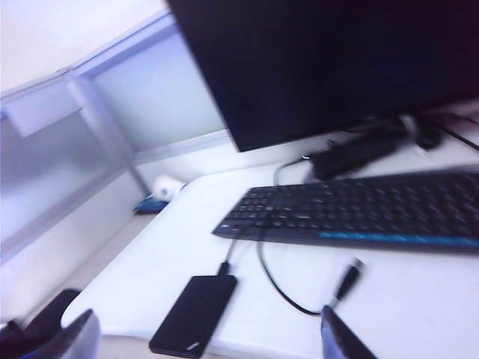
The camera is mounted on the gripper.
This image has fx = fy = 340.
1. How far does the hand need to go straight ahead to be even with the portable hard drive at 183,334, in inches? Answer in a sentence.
Along the gripper's pointing direction, the portable hard drive at 183,334 lies ahead of the fingertips by 7.5 in.
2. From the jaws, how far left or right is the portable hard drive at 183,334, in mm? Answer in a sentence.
The off-center distance of the portable hard drive at 183,334 from the gripper centerline is 68 mm left.
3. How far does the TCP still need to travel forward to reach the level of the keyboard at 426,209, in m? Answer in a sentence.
The keyboard at 426,209 lies ahead of the gripper tips, along the gripper axis, by 0.272 m.
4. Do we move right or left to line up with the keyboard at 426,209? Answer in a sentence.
The lateral correction needed for the keyboard at 426,209 is to the right.
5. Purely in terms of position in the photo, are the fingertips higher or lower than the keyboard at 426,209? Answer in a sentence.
In the photo, the fingertips appear lower than the keyboard at 426,209.
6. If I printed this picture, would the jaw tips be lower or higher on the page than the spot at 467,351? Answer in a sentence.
In the picture, the jaw tips appear higher than the spot at 467,351.
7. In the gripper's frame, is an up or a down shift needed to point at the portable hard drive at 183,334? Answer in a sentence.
To aim directly at the portable hard drive at 183,334, the end effector must shift, in its own frame, down.
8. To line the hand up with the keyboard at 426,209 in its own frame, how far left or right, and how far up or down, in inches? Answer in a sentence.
In the end effector's frame, pointing the fingers straight at the keyboard at 426,209 calls for a shift of 8.7 in right and 6.5 in down.
